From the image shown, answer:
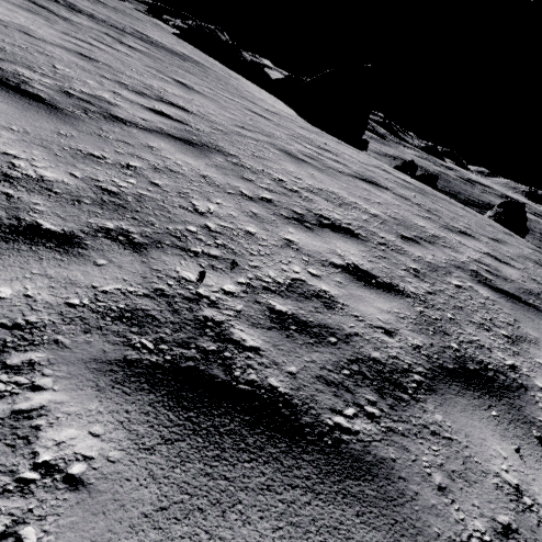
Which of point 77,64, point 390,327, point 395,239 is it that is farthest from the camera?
point 77,64

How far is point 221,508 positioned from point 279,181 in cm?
408

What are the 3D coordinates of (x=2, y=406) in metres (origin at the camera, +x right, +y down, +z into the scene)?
(-0.80, 0.41, 1.12)

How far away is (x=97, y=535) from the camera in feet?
2.97

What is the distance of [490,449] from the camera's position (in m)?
1.66

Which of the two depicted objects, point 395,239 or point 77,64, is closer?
point 395,239

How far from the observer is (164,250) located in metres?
2.22

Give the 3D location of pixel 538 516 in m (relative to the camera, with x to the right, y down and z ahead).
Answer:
(1.19, 1.09, 1.39)

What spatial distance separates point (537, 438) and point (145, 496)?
2.11m

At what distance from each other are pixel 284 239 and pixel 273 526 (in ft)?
7.48

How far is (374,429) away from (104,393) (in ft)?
3.69

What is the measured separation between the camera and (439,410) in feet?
5.88

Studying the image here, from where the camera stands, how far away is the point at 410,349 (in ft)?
7.32

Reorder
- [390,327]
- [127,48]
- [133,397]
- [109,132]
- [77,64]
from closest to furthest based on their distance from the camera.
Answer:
[133,397] → [390,327] → [109,132] → [77,64] → [127,48]

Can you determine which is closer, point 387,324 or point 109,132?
point 387,324

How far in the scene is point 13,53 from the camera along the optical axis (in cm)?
513

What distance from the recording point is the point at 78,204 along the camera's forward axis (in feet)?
7.65

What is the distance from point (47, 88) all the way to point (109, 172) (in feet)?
7.35

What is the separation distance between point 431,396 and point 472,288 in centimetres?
247

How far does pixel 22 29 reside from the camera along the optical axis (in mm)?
6960

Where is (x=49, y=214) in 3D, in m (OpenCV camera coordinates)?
(-1.23, -0.31, 2.12)

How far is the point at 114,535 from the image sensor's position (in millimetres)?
915

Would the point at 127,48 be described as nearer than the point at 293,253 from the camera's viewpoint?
No
